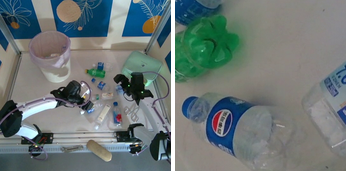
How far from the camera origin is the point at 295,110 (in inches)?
10.07

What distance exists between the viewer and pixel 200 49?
10.39 inches

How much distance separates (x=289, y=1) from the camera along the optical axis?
26.7cm

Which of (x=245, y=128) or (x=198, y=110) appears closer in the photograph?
(x=245, y=128)

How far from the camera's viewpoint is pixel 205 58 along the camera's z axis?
0.888 ft

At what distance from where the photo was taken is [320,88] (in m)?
0.185

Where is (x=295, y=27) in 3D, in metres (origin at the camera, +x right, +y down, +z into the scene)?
(0.036, -0.060, 0.260)

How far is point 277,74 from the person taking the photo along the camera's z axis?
27.1 cm

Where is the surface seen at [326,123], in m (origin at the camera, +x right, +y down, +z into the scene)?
(0.045, 0.027, 0.178)

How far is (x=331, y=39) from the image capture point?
0.237m

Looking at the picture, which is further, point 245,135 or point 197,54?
point 197,54

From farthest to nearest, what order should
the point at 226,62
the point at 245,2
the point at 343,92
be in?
the point at 245,2, the point at 226,62, the point at 343,92

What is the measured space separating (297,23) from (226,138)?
137 mm

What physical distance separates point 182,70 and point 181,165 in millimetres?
157

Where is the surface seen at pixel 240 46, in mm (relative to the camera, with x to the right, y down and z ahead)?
(-24, -47, 305)

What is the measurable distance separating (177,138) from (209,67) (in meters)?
0.153

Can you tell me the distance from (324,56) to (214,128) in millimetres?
126

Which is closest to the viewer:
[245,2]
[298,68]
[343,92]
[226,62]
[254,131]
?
[343,92]

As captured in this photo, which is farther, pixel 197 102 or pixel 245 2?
pixel 245 2

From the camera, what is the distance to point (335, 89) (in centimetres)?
17.5

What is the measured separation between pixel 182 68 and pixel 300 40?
142 mm

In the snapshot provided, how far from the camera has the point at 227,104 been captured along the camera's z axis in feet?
0.817

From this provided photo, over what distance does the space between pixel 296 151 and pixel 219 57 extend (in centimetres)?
12.8
